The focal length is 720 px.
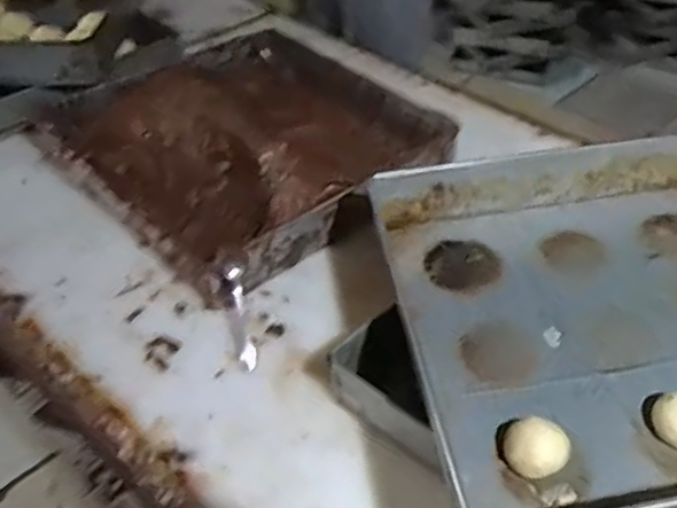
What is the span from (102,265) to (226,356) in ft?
0.678

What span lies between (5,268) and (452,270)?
52.7 centimetres

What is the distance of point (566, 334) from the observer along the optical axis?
0.661 metres

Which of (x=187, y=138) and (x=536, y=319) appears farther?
(x=187, y=138)

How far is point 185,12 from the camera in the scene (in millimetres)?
1362

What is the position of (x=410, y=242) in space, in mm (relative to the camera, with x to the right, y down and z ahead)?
(78, -12, 762)

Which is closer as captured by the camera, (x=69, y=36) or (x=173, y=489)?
(x=173, y=489)

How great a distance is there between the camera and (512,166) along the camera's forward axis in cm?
75.8

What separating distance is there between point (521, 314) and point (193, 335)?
1.127ft

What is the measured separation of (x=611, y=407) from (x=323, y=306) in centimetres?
32.8

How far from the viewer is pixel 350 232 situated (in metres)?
0.867

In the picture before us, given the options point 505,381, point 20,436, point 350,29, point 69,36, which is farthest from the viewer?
point 20,436

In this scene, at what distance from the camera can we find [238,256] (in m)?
0.760

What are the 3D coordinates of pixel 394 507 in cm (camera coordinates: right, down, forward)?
(4.9, 21.7, 61.6)

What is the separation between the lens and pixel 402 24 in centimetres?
155.6

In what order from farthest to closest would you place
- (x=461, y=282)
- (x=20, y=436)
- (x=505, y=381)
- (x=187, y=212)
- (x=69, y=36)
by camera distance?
(x=20, y=436)
(x=69, y=36)
(x=187, y=212)
(x=461, y=282)
(x=505, y=381)

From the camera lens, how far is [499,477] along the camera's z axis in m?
0.549

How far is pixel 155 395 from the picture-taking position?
734 millimetres

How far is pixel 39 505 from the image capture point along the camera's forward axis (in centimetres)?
168.4

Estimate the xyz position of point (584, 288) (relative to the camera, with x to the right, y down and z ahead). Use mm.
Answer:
(246, 35, 697)

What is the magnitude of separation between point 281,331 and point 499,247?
0.819 feet

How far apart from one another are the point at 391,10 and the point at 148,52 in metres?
0.563

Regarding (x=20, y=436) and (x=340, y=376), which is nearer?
(x=340, y=376)
